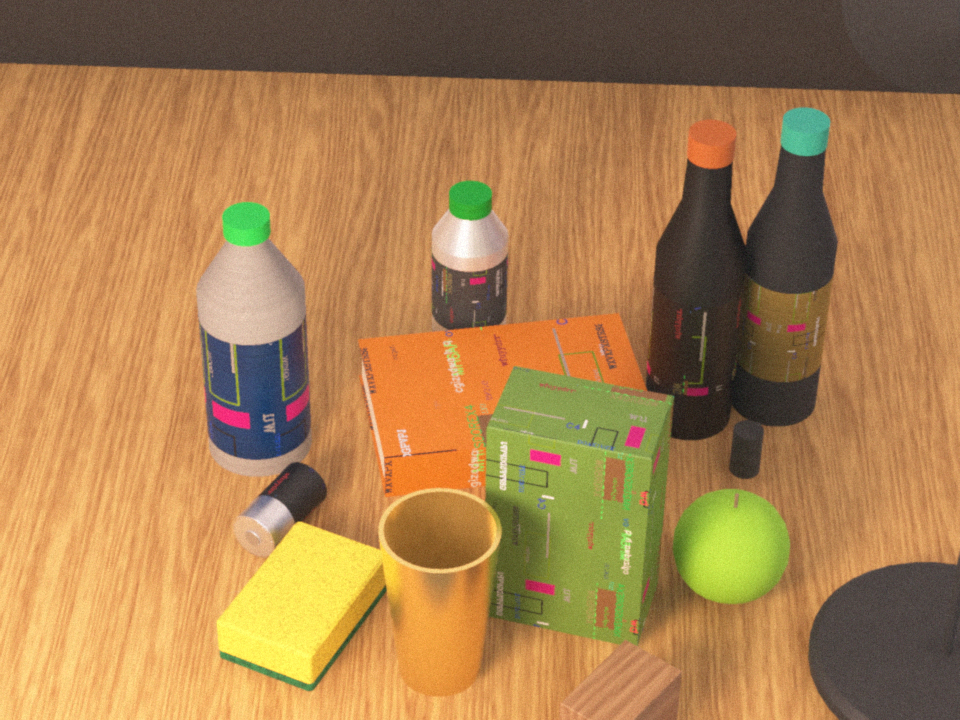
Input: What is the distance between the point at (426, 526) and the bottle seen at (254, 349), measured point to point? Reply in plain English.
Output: The real-world distance between the point at (426, 526) and the bottle seen at (254, 349) is approximately 18 cm.
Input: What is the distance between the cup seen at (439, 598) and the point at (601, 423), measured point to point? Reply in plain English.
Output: The real-world distance between the cup seen at (439, 598) and the point at (601, 423) is approximately 14 cm.
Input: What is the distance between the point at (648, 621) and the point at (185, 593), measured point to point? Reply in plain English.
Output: The real-world distance between the point at (648, 621) and the point at (185, 593) is approximately 29 cm.
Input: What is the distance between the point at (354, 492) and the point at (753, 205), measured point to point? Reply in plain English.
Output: The real-world distance between the point at (354, 492) and the point at (753, 205) is approximately 45 cm.
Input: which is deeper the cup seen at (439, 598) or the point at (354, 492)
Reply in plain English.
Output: Comparing the point at (354, 492) and the cup seen at (439, 598), the more distant object is the point at (354, 492).
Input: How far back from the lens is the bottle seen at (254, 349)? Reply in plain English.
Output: The range from the camera to the bottle seen at (254, 349) is 146 cm.
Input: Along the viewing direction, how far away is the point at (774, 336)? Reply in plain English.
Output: In camera coordinates, the point at (774, 336) has a depth of 153 cm.
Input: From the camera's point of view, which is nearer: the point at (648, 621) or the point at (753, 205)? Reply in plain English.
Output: Between the point at (648, 621) and the point at (753, 205), the one that comes first in depth is the point at (648, 621).
